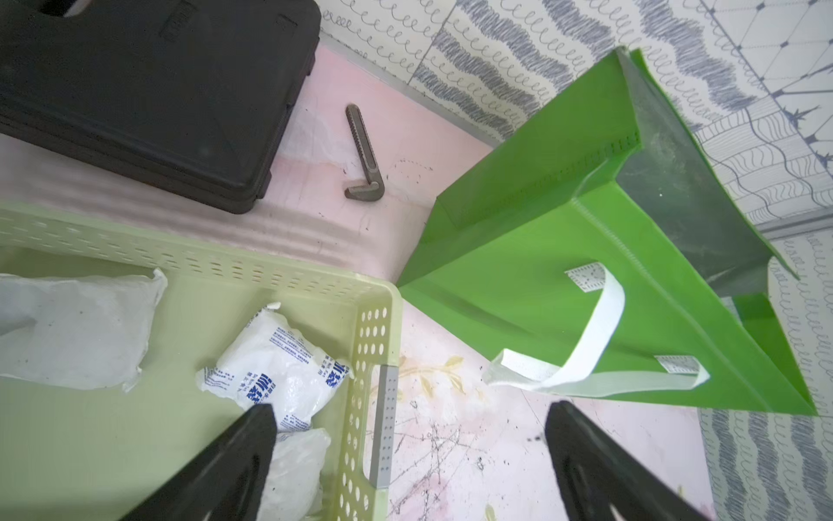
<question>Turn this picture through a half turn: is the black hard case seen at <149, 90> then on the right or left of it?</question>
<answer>Right.</answer>
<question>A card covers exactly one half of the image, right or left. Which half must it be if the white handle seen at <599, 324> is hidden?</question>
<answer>Right.</answer>
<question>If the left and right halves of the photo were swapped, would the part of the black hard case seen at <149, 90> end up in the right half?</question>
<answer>Yes.</answer>
